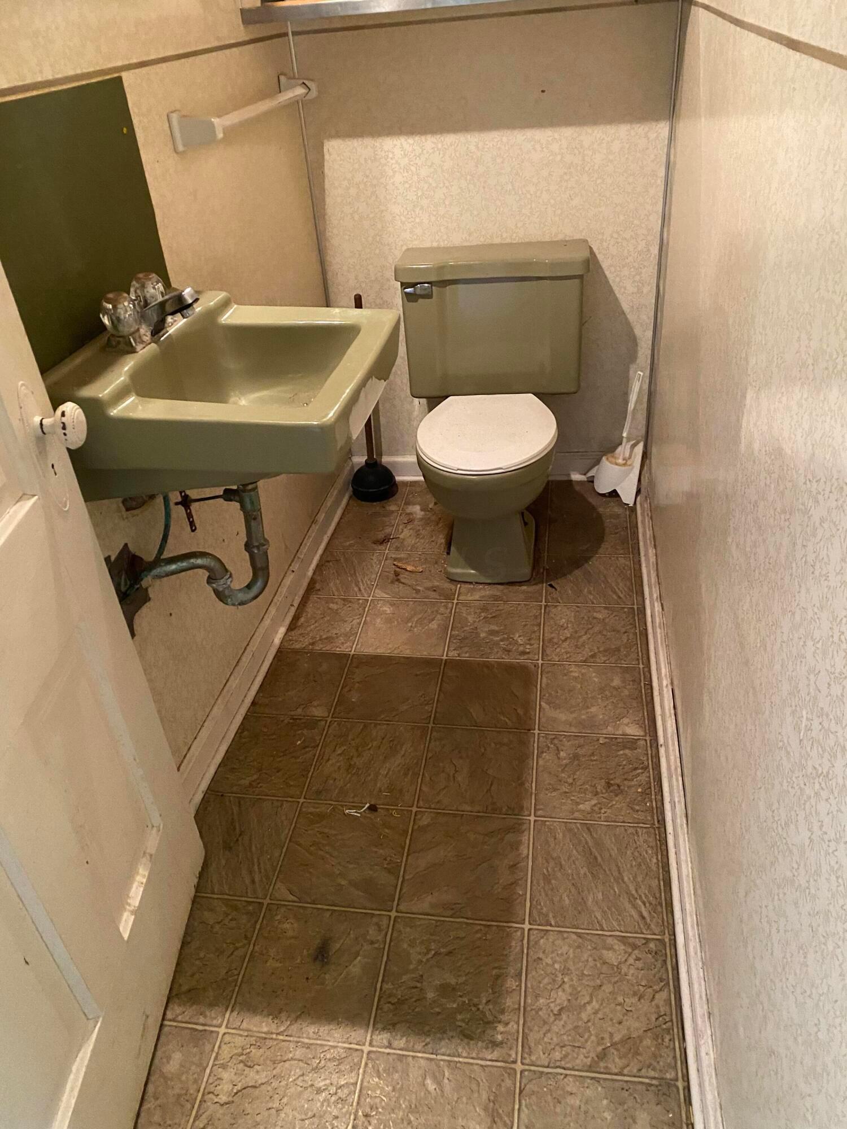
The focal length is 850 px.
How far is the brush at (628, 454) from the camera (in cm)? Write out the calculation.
Edge pixels: (642, 372), (620, 498)
Physical size across the line of sight ≈ 38.6 cm
Size in pixels = sqrt((642 - 620)^2 + (498 - 372)^2) = 128 px
Distance = focal length * physical size / size in pixels = 850 * 38.6 / 128 = 256.3 cm
